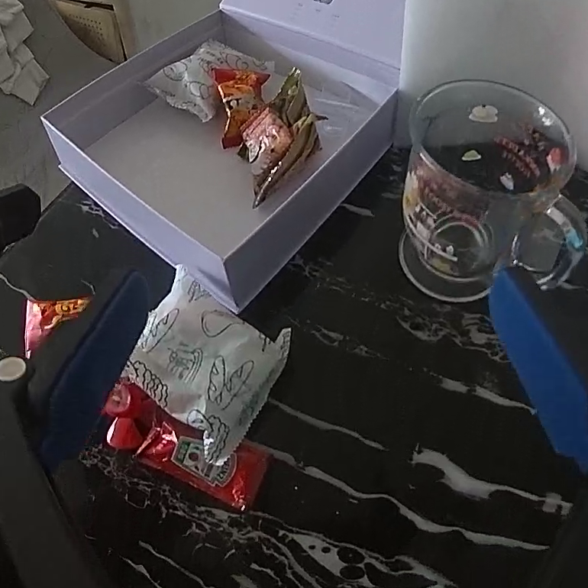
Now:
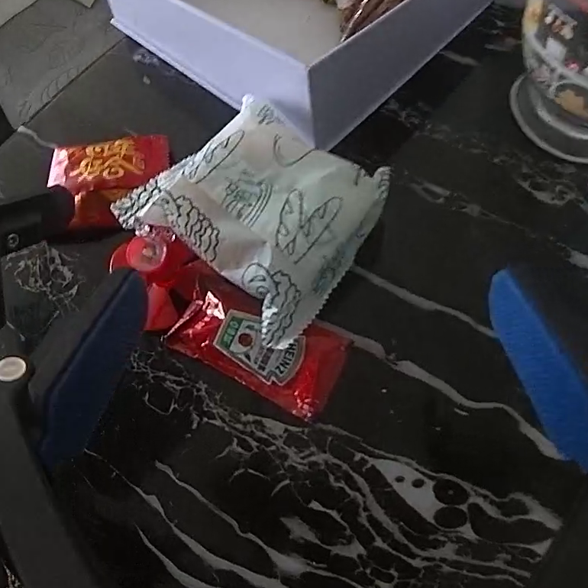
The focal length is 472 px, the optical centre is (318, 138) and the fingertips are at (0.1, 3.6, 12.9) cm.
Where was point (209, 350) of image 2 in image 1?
[168, 464]
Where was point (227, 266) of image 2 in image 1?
[175, 411]
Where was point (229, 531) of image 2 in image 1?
[196, 585]
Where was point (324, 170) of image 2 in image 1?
[240, 340]
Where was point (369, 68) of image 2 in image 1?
[275, 241]
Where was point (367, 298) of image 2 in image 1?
[280, 422]
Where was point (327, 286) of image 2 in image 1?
[249, 418]
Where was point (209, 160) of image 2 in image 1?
[154, 334]
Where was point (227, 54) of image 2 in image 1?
[161, 230]
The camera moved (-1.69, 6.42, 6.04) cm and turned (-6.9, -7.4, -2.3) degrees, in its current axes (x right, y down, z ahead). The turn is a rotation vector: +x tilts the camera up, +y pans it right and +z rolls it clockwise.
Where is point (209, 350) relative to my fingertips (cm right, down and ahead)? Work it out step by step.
In image 1: (168, 464)
Lens distortion: too large to triangulate
Estimated depth ≈ 17.2 cm
Right of the camera ≈ -4.4 cm
Down from the camera ≈ 8.5 cm
Offset = (right, down, depth) - fingertips = (-4.4, 8.5, 17.2) - (0.1, 3.6, 12.9) = (-4.5, 4.9, 4.3) cm
Between the fingers? no
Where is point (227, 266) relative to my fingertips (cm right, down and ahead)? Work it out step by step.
In image 1: (175, 411)
Lens distortion: too large to triangulate
Estimated depth ≈ 16.7 cm
Right of the camera ≈ -3.4 cm
Down from the camera ≈ 4.7 cm
Offset = (right, down, depth) - fingertips = (-3.4, 4.7, 16.7) - (0.1, 3.6, 12.9) = (-3.5, 1.1, 3.8) cm
Between the fingers? no
